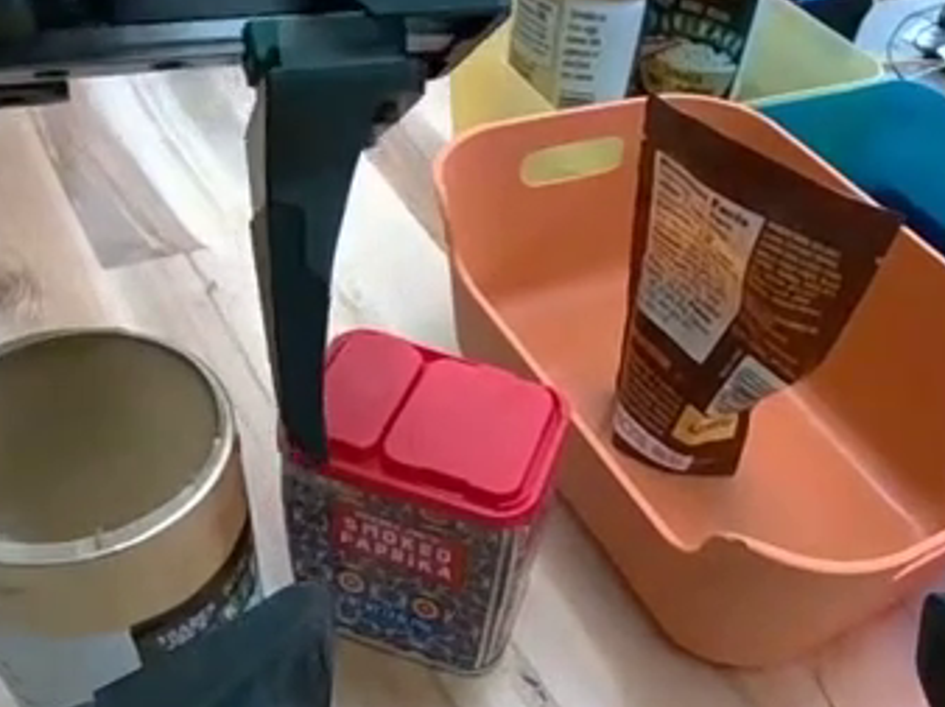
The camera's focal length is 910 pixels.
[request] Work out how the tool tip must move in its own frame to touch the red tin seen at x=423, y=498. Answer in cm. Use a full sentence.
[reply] The fingertips will meet the red tin seen at x=423, y=498 after a gripper-frame move of 4.0 centimeters left, 2.4 centimeters down and 9.7 centimeters forward.
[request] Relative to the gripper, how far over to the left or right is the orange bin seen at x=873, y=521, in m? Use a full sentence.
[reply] The off-center distance of the orange bin seen at x=873, y=521 from the gripper centerline is 0.104 meters right.
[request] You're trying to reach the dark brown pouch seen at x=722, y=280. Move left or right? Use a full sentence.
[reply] With respect to the fingers, the dark brown pouch seen at x=722, y=280 is located on the right.
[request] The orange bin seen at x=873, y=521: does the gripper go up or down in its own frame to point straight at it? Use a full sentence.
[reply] In the tool frame, the vertical direction toward the orange bin seen at x=873, y=521 is down.
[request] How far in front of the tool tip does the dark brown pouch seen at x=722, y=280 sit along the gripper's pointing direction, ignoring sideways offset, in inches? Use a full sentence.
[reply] Along the gripper's pointing direction, the dark brown pouch seen at x=722, y=280 lies ahead of the fingertips by 7.1 inches.
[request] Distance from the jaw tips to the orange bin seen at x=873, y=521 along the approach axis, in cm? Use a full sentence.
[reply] Only counting the approach direction, the orange bin seen at x=873, y=521 is forward of the fingertip plane by 20.2 centimeters.
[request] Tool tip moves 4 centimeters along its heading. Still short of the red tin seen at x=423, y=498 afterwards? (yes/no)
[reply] yes
